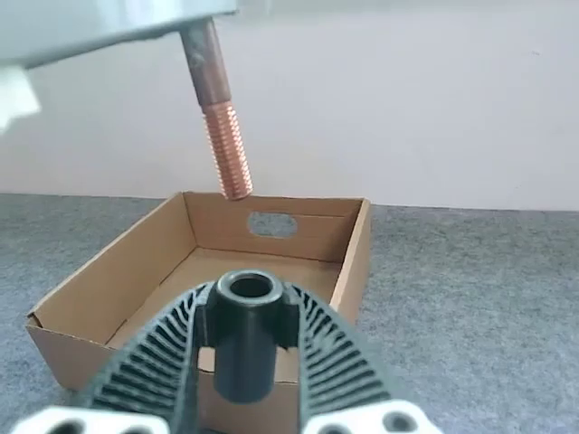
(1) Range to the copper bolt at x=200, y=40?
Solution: Depth: 9.0 cm.
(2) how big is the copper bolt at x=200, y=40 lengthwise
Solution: That's around 4.6 cm.
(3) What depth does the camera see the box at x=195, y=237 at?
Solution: The camera is 41.1 cm from the box at x=195, y=237.
